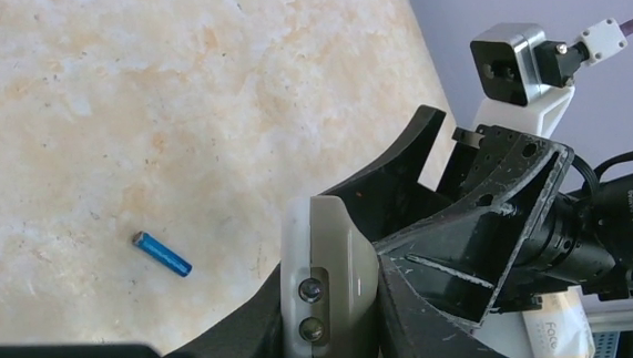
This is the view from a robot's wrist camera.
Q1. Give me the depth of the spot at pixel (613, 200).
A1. 27 cm

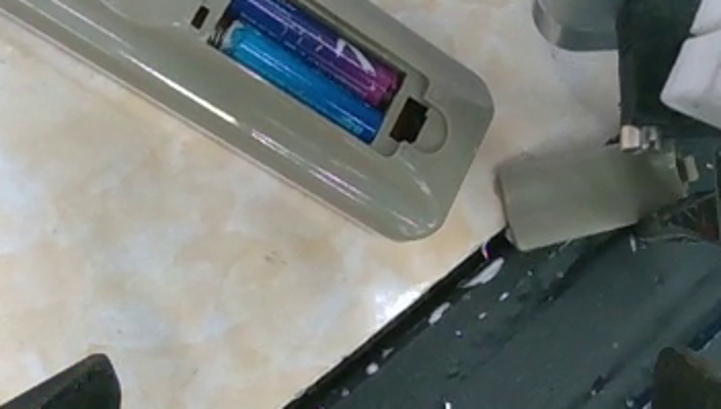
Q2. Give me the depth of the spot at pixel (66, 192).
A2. 21 cm

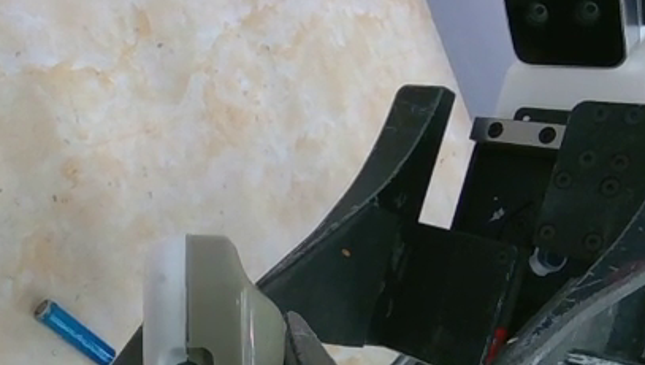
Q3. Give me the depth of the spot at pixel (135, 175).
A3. 36 cm

